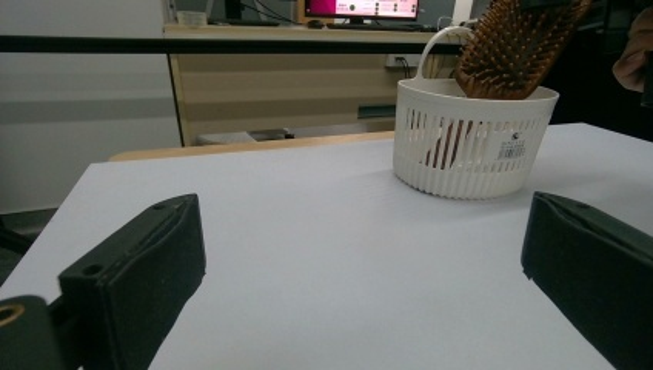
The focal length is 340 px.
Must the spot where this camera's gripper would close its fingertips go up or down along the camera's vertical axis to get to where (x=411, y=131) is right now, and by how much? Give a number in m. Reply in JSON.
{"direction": "up", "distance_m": 0.060}

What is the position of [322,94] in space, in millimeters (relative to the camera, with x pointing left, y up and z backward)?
(20, 410, -1521)

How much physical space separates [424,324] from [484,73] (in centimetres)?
25.5

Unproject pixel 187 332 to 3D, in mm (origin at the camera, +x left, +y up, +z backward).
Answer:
(78, -82, -185)

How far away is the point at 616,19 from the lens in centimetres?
28.9

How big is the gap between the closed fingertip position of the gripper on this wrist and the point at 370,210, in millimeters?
201

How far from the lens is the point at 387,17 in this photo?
1740 millimetres

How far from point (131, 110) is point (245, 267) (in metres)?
1.27

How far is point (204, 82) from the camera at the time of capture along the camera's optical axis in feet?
4.33

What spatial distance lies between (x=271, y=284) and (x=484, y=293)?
0.459 feet

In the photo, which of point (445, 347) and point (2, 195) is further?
point (2, 195)

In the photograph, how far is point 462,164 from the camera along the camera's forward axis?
31.4cm

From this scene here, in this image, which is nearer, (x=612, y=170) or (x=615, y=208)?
(x=615, y=208)

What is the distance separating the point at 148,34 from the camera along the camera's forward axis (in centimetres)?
115.8

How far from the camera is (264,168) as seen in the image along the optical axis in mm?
388

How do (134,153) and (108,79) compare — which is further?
(108,79)

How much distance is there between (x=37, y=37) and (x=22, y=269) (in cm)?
91.8

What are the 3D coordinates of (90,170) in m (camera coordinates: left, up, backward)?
(0.263, 0.016, -0.368)

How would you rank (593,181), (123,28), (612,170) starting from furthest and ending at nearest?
(123,28), (612,170), (593,181)

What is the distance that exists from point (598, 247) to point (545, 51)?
31.2 cm

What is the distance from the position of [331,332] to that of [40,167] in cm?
147.8

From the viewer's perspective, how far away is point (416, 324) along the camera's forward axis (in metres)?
0.19

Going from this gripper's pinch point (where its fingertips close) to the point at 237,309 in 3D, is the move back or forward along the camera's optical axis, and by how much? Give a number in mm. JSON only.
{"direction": "forward", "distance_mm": 87}

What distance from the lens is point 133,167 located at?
0.38m

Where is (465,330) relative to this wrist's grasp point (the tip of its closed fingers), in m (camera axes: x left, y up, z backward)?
(-0.070, -0.077, -0.078)

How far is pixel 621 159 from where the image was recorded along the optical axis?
0.45 metres

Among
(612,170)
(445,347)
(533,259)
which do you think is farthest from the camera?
(612,170)
